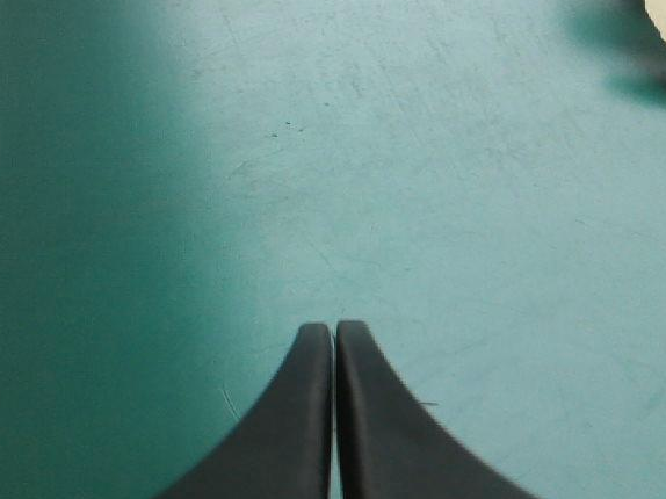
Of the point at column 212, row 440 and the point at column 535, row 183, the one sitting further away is the point at column 535, row 183.
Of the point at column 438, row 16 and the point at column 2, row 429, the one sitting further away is the point at column 438, row 16.
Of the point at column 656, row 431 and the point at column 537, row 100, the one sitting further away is the point at column 537, row 100.
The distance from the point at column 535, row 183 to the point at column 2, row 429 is 29 cm.
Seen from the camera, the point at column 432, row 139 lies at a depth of 35 cm.
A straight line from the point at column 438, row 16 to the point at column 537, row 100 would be 11 cm long.
